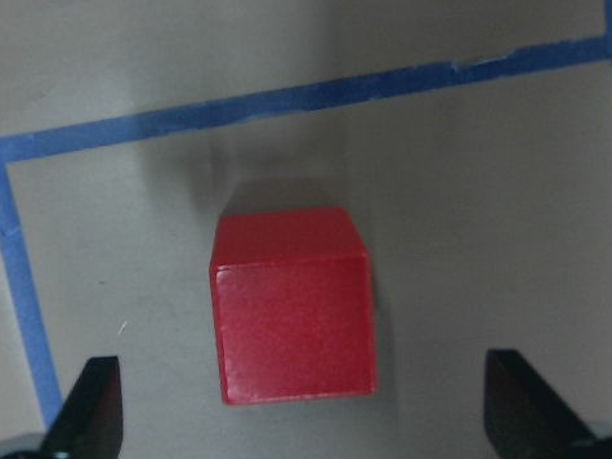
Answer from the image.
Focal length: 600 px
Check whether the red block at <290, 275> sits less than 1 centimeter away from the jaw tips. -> no
